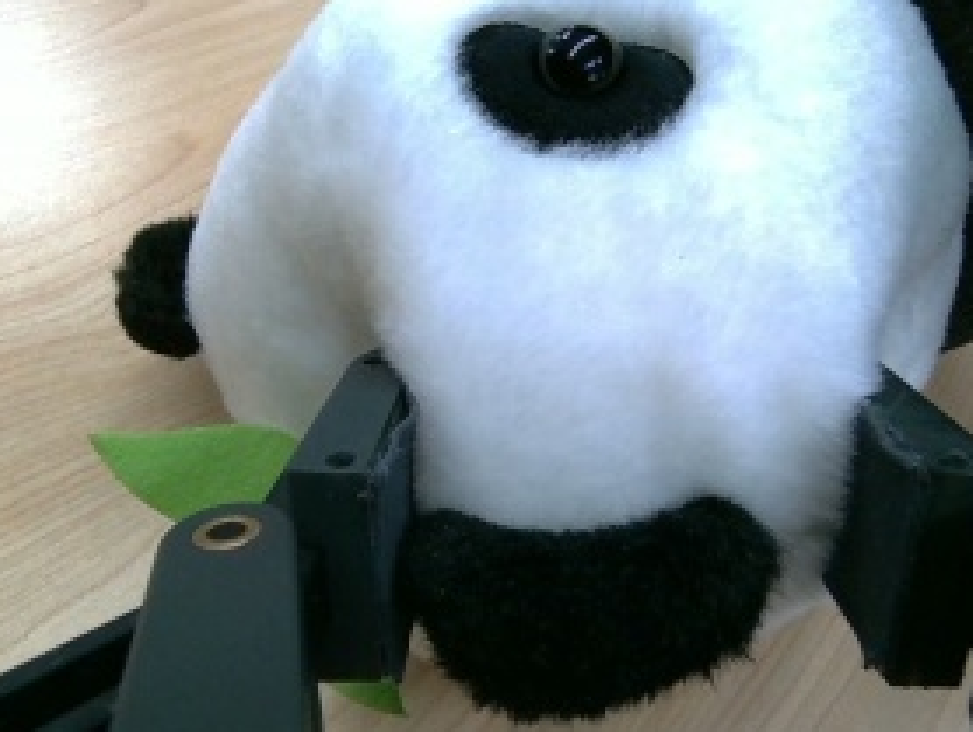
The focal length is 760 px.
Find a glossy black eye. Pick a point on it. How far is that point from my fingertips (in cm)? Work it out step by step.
Where the fingertips would meet: at (599, 402), depth ≈ 11.2 cm
Glossy black eye: at (579, 54), depth ≈ 9.9 cm
Ahead = object depth - fingertip depth = 9.9 - 11.2 = -1.3 cm
Right of the fingertips ≈ -0.4 cm
Down from the fingertips ≈ -4.6 cm
Straight-line distance = √(ahead² + right² + down²) = √((-1.3)² + (-0.4)² + (-4.6)²) = 4.8 cm
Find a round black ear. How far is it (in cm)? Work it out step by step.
Pixel: (155, 288)
Opposite edges: (153, 226), (157, 352)
Apparent size = √((157 - 153)² + (352 - 226)²) = 126 px
Physical size ≈ 2.5 cm
Distance from the camera = focal length · physical size / apparent size = 760 · 2.5 / 126 = 15.1 cm
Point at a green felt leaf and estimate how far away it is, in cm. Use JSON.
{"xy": [190, 464], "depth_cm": 12.5}
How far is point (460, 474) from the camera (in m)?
0.09
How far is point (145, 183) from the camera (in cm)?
19.6
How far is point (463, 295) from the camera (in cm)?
9.7
